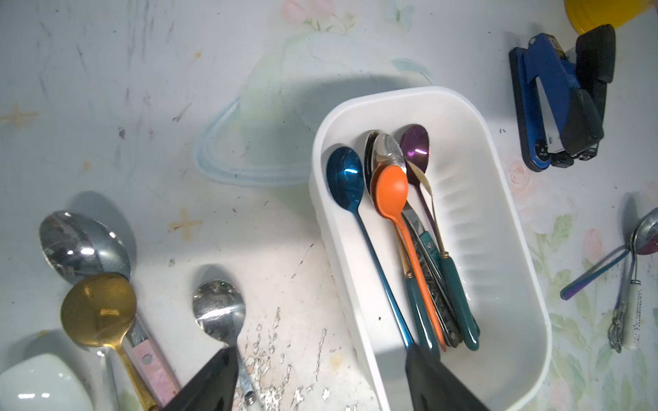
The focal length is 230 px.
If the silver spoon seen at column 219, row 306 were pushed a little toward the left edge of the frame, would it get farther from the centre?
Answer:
Yes.
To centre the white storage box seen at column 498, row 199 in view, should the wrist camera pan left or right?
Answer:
Right.
